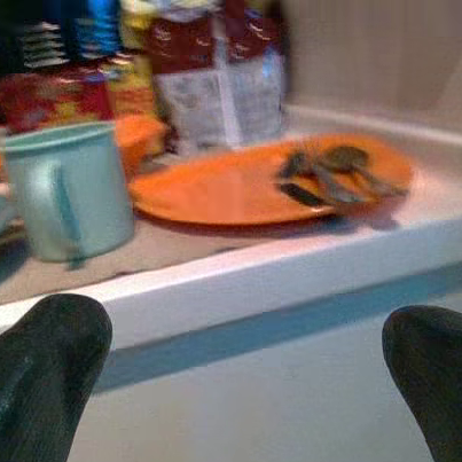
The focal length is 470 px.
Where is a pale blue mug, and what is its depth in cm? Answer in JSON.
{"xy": [65, 171], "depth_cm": 28.7}
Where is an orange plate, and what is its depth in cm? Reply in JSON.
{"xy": [188, 195], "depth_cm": 39.5}
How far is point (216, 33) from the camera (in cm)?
55.6
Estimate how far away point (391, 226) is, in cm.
30.0
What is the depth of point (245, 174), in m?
0.436
